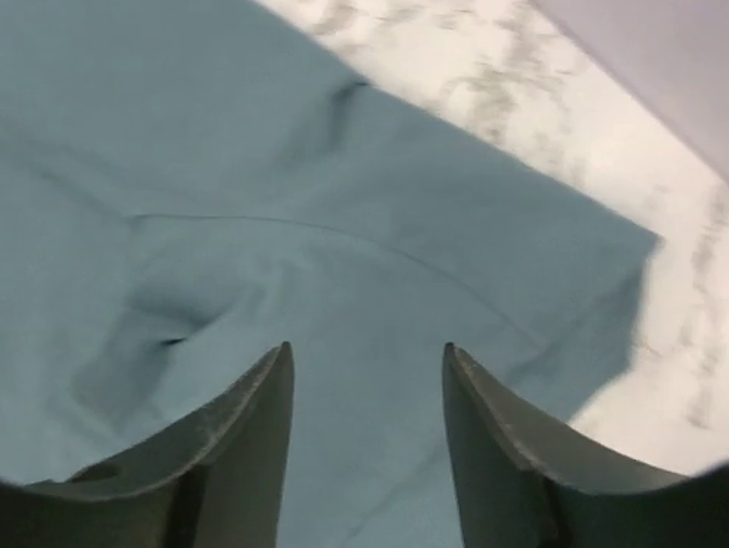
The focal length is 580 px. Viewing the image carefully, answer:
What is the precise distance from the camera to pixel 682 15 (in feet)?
0.918

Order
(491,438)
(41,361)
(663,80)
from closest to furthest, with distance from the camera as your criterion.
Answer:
(491,438) < (41,361) < (663,80)

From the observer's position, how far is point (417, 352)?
324 mm

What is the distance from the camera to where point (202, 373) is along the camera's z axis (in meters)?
0.308

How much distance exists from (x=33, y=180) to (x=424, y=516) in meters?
0.278

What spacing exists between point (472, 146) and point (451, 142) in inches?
0.49

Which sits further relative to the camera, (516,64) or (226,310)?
(516,64)

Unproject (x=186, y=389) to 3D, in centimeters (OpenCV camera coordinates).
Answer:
(-9.5, 6.2, 30.7)

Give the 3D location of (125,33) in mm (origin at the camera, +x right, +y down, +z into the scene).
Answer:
(-127, -129, 310)

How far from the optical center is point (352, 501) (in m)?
0.316

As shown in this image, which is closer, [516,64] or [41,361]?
[41,361]

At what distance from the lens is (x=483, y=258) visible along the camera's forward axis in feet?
1.083

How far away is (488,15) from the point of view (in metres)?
0.336

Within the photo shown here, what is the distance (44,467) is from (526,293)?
276 mm

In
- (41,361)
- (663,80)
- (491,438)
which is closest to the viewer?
(491,438)

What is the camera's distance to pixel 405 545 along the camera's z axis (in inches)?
12.56

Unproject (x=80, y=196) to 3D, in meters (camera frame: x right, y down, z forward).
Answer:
(-0.149, -0.041, 0.304)

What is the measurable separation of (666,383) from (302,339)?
0.220 meters

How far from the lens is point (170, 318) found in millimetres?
307

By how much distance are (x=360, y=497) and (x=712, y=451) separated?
0.717 feet

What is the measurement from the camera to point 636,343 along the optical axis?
341mm

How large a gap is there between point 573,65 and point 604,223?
9.6 cm
